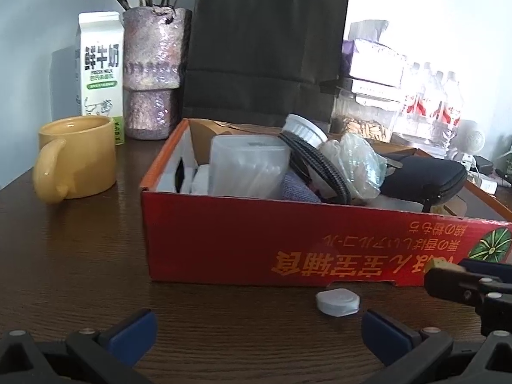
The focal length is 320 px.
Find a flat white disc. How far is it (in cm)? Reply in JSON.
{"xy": [337, 302], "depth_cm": 20.6}
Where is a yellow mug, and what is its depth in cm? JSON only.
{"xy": [76, 156], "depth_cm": 29.2}
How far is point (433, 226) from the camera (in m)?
0.213
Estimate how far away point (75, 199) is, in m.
0.316
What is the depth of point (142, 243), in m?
0.262
